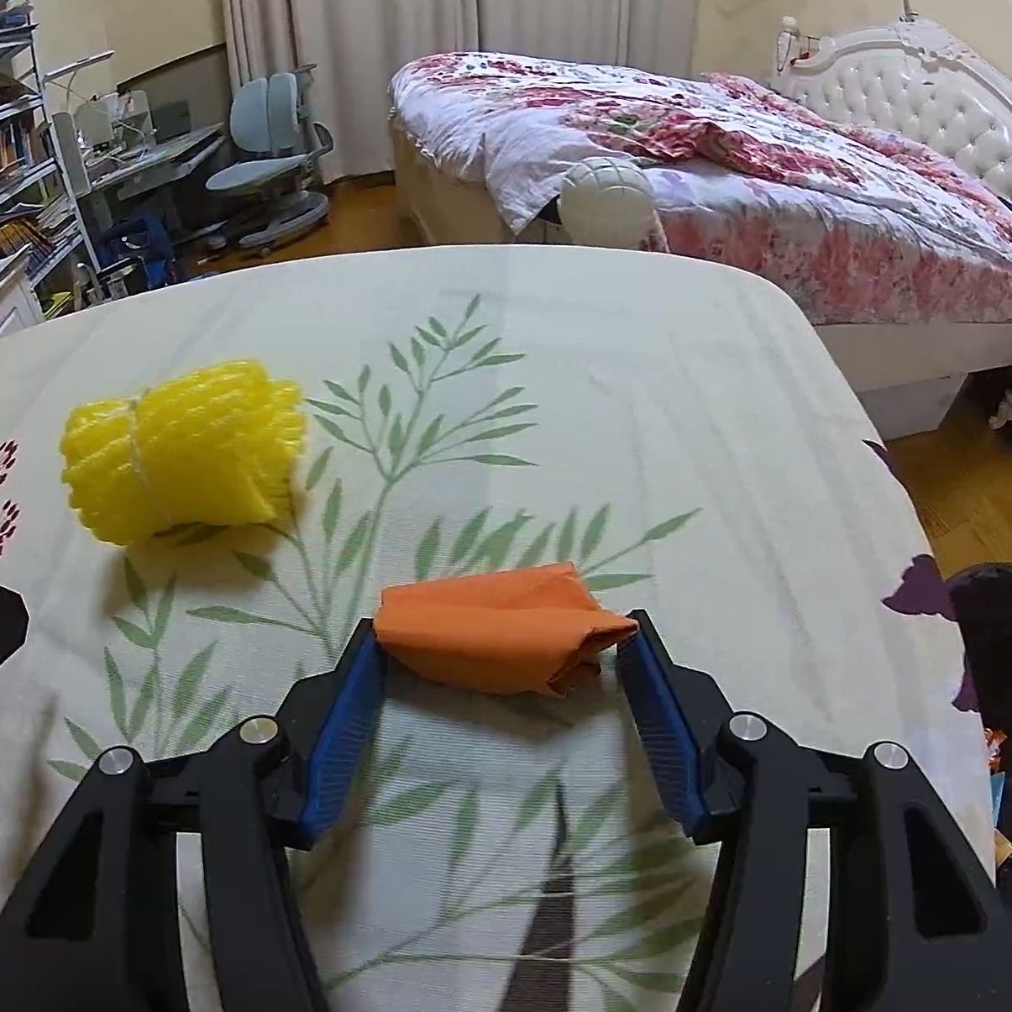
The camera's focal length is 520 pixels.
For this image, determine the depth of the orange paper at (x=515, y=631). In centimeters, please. The camera is 10.2 cm from the orange paper at (x=515, y=631).
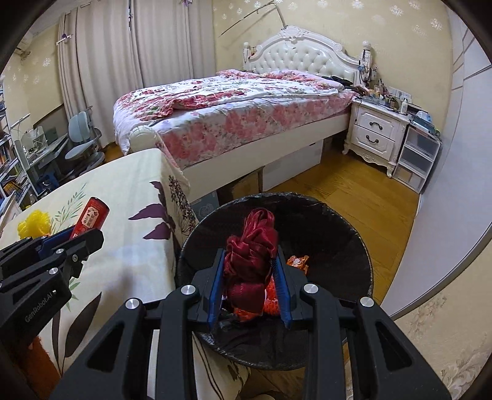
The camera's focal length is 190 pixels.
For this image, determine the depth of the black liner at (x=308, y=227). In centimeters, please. The camera is 32.5 cm from the black liner at (x=308, y=227).
